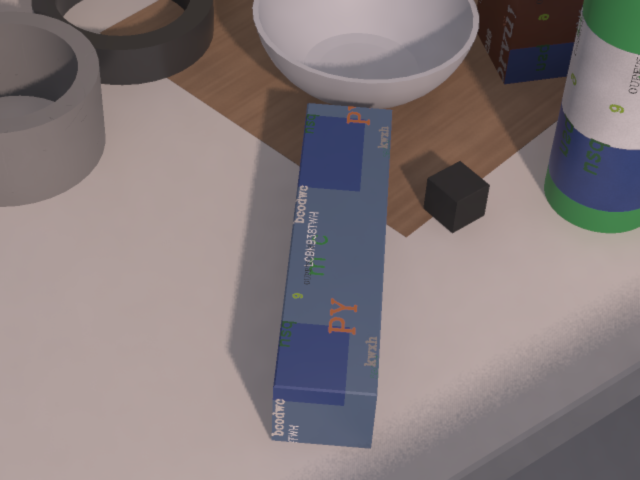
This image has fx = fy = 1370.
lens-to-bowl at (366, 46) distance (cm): 77.7
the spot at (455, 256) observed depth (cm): 67.0
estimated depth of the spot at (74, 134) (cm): 67.2
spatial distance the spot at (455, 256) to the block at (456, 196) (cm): 2.9
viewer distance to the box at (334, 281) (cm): 60.3
